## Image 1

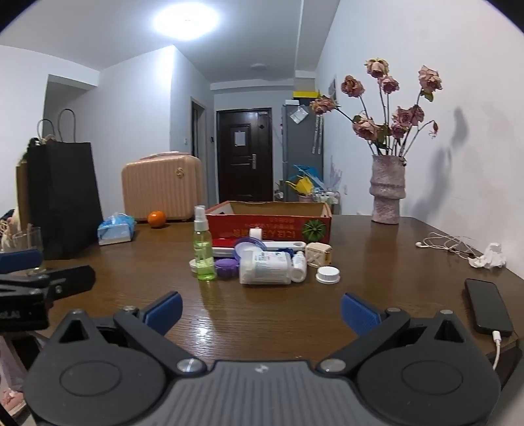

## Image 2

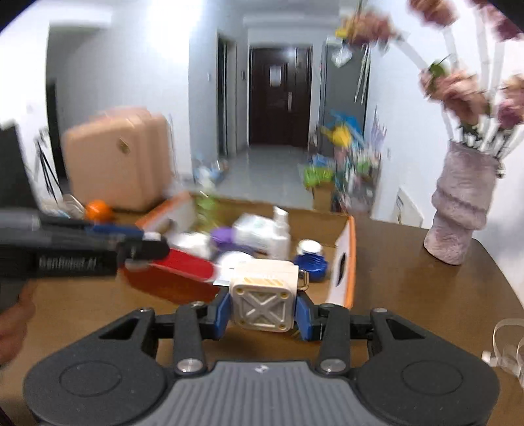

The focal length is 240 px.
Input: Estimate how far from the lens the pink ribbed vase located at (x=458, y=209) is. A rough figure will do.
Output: 0.34 metres.
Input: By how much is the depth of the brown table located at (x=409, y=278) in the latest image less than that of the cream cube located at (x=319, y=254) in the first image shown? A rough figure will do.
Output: 0.08 metres.
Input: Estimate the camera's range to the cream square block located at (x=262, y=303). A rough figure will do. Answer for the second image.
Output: 0.13 metres.
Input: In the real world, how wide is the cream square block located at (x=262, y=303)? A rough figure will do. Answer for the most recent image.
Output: 0.04 metres.
